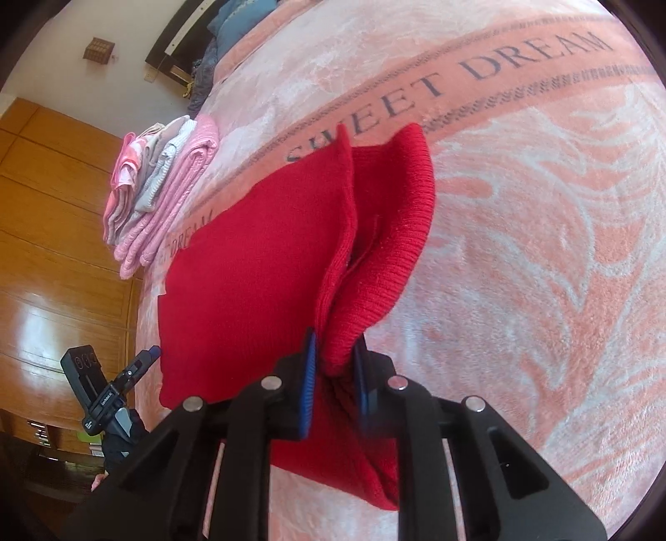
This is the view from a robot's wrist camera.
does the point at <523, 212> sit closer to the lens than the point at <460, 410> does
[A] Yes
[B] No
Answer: B
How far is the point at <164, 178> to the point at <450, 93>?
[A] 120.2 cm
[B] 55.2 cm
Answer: B
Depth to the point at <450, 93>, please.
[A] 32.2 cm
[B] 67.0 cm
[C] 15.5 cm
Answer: C
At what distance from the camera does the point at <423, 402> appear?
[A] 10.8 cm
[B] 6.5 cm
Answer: B
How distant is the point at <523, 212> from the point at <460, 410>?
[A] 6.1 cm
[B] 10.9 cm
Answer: B
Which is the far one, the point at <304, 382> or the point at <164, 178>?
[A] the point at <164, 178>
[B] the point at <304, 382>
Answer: A
